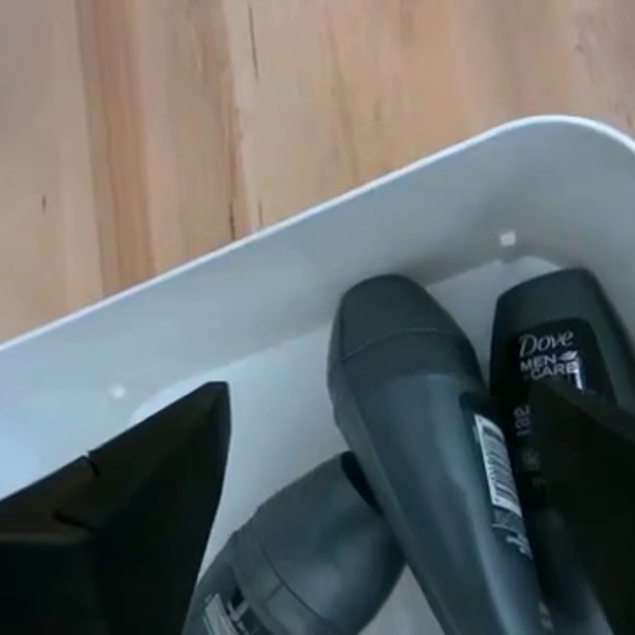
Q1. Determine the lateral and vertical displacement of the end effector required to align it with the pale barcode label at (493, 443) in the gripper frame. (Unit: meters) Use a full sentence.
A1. To line the gripper up with the pale barcode label at (493, 443) in its own frame, it should move 0.026 m to the right and 0.020 m down.

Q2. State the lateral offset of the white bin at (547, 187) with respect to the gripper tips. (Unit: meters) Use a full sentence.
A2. Relative to the jaws, the side-to-side position of the white bin at (547, 187) is 0.041 m to the right.

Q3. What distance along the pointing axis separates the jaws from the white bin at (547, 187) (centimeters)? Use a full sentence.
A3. In the pointing direction, the distance still to close between the jaws and the white bin at (547, 187) is 4.9 cm.

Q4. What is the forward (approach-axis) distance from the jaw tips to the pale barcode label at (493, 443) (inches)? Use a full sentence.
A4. In the gripper's forward direction, the gap from the tips to the pale barcode label at (493, 443) measures 0.8 in.

